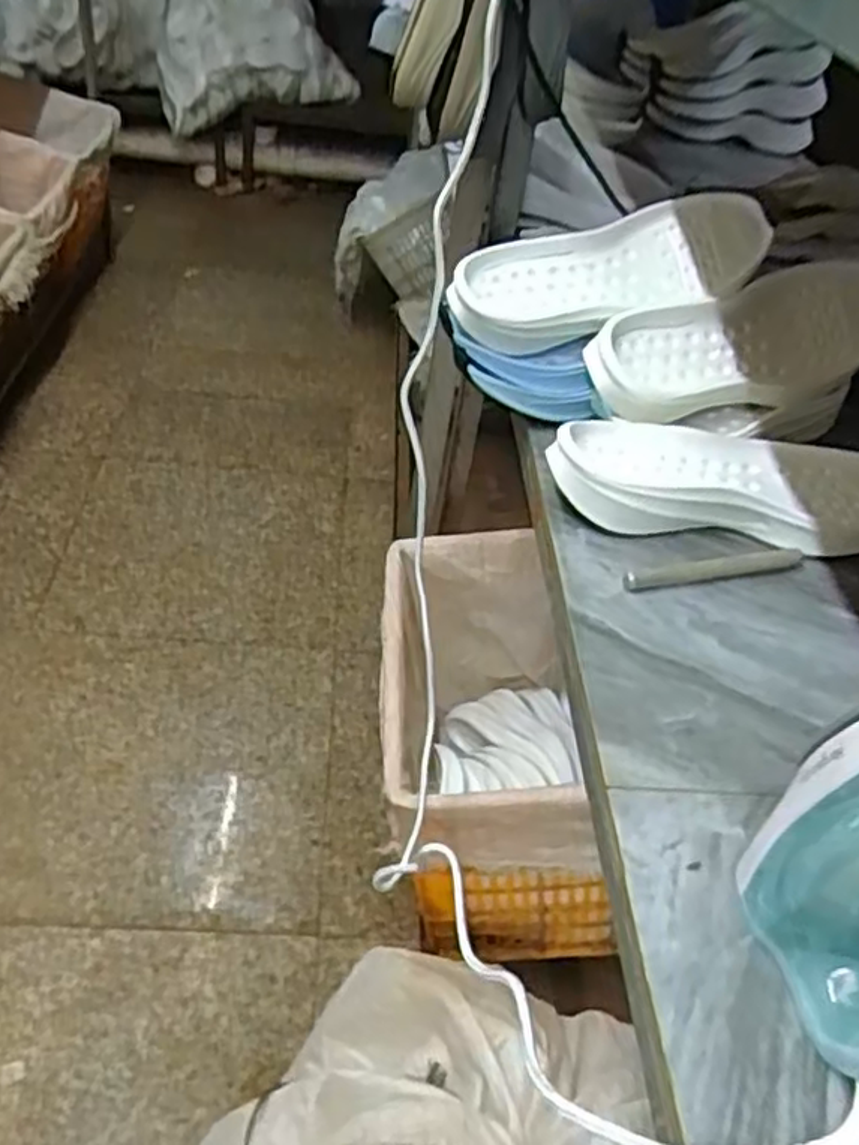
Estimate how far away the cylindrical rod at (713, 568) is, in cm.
63.9
